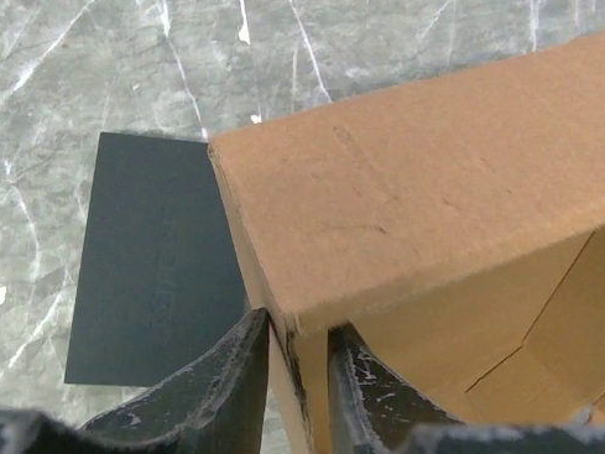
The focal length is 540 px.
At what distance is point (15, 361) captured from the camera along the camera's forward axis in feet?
1.06

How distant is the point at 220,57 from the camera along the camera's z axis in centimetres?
40.9

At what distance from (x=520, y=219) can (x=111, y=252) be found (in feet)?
0.88

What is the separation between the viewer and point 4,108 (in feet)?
1.22

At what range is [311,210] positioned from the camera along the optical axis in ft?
0.41

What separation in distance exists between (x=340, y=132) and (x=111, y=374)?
23.0 cm

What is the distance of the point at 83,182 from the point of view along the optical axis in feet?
1.20

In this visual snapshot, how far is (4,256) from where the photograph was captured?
0.34 m

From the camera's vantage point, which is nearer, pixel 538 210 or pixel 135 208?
pixel 538 210

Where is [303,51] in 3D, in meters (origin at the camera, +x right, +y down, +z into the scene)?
(0.002, -0.135, 0.421)

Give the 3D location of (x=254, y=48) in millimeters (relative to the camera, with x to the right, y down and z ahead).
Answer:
(-36, -135, 415)

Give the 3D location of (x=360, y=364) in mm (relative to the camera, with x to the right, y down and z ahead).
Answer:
(11, 26, 100)

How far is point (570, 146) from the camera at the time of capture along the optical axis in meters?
0.14

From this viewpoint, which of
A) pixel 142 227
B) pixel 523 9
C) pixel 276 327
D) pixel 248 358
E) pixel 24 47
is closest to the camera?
pixel 248 358

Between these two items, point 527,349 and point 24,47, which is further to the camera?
point 24,47

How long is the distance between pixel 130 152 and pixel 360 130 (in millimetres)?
238

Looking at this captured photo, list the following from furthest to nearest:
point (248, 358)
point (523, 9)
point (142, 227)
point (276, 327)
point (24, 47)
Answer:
point (523, 9) → point (24, 47) → point (142, 227) → point (276, 327) → point (248, 358)

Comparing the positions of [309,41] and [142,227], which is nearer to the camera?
[142,227]

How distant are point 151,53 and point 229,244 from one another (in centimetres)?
16.3

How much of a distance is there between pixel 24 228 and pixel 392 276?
310mm

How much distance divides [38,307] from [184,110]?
165mm

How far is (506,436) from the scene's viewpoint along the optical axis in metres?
0.03

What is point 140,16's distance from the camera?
0.41 metres
